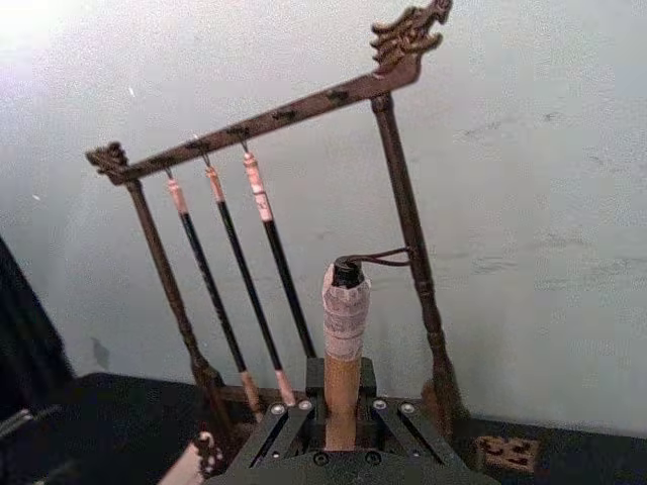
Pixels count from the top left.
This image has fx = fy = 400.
<question>How far is the spot at (262,302) from me, looking through this camera?</question>
<answer>Roughly 517 millimeters.</answer>
<question>How far is the spot at (564,203) from me, looking through this camera?</question>
<answer>Roughly 308 millimeters.</answer>
<question>How far is the spot at (306,345) from me, looking through this camera?</question>
<answer>Roughly 315 millimeters.</answer>
<question>How far is the spot at (33,338) from me, looking through this camera?</question>
<answer>Roughly 835 millimeters.</answer>
<question>How far is the spot at (642,168) from me, looking through this camera?</question>
<answer>Roughly 277 millimeters.</answer>
<question>How far is the spot at (433,350) from me, looking through this camera?</question>
<answer>Roughly 277 millimeters.</answer>
<question>The spot at (226,47) — depth?</question>
<answer>It's about 402 millimeters away.</answer>
<question>Report the point-to-point distance between the spot at (262,302) and the spot at (33,338).</question>
<answer>They're about 633 millimeters apart.</answer>
